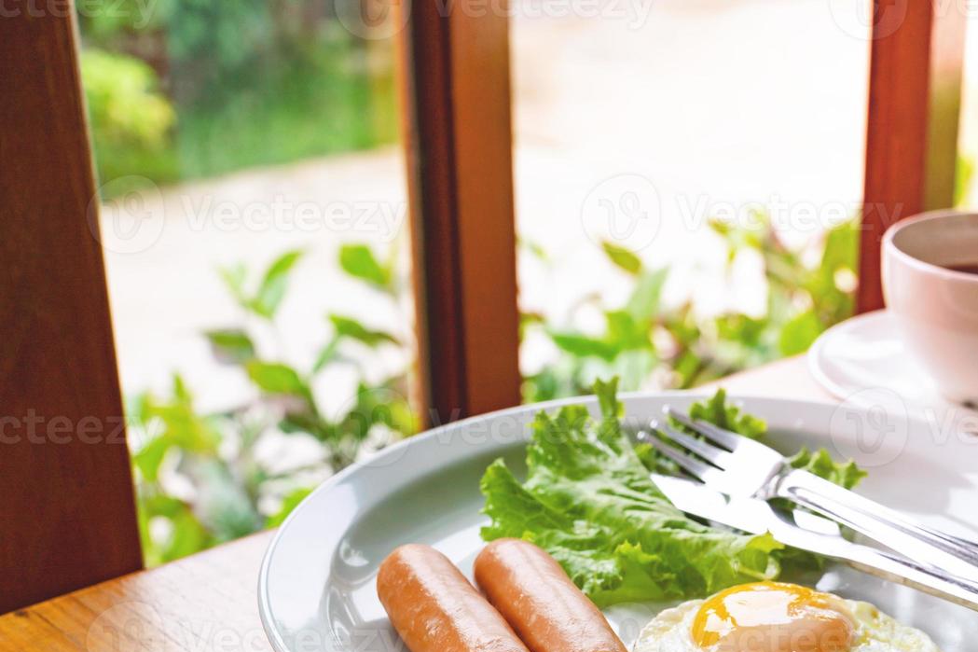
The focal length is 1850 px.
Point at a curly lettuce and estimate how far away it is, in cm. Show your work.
Location: (626, 510)
Edges: (481, 478), (791, 551)
Size in pixels = √((791 − 481)² + (551 − 478)²) = 318 px
Physical size ≈ 10.0 cm
Depth = focal length × physical size ÷ size in pixels = 1850 × 10.0 ÷ 318 = 58.2 cm
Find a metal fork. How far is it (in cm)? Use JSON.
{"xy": [941, 581], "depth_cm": 52.4}
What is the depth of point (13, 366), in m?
0.56
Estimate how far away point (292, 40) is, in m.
0.84
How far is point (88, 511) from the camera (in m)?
0.59
